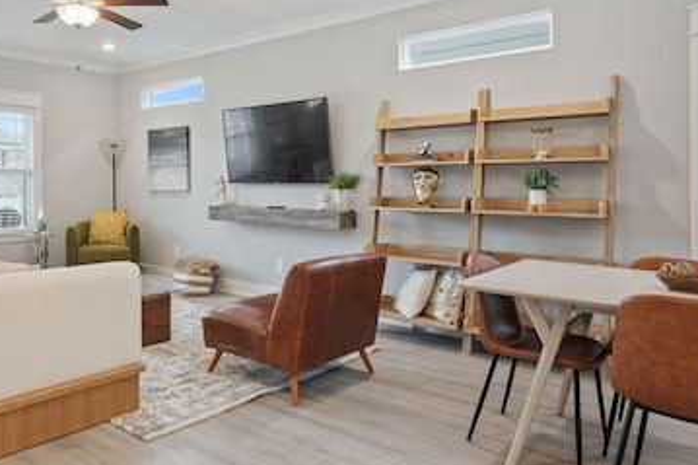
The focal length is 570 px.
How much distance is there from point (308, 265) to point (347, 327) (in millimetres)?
592

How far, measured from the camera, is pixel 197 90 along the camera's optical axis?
644cm

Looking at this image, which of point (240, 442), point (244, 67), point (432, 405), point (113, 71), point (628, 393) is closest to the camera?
point (628, 393)

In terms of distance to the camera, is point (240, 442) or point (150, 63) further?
point (150, 63)

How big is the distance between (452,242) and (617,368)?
249 cm

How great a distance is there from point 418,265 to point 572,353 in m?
2.19

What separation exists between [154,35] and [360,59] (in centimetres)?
230

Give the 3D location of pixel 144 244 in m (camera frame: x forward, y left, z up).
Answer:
(7.09, 2.64, -0.15)

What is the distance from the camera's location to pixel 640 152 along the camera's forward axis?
407 cm

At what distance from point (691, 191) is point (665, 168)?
20 cm

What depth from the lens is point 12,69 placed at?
6003 mm

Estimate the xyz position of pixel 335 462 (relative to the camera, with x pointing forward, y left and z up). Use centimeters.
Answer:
(272, 9, -102)

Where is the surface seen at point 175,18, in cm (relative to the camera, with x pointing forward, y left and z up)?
(515, 166, 206)

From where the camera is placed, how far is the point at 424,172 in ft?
15.5

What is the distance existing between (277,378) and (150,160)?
420 centimetres

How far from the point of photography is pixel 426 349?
15.0 feet

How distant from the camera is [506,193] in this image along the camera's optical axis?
180 inches

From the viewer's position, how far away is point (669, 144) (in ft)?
13.0

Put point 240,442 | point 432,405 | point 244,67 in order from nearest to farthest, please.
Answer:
point 240,442 < point 432,405 < point 244,67

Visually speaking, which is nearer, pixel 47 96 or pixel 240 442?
pixel 240 442

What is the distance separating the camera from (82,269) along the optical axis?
107 inches

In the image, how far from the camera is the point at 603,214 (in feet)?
13.2

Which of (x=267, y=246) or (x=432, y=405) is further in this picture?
(x=267, y=246)
